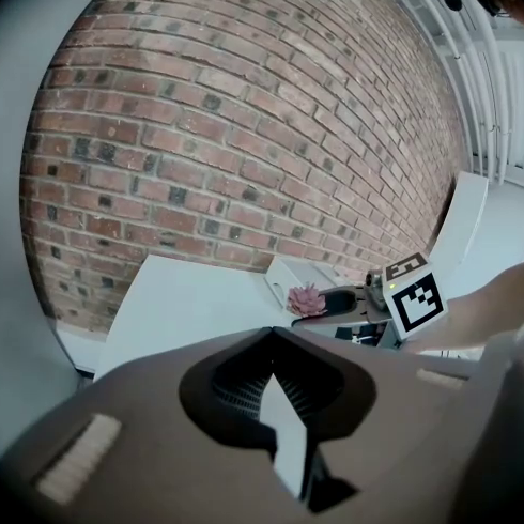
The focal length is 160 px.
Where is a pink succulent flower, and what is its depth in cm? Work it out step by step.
Location: (304, 303)
Edges: (288, 303), (324, 299)
Span in pixels = √((324 - 288)² + (303 - 299)²) = 36 px
Physical span ≈ 5.2 cm
Distance from the camera = focal length · physical span / span in pixels = 160 · 5.2 / 36 = 23.1 cm
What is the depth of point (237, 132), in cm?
33.1
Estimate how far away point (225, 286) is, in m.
0.394
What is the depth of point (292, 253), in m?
0.549
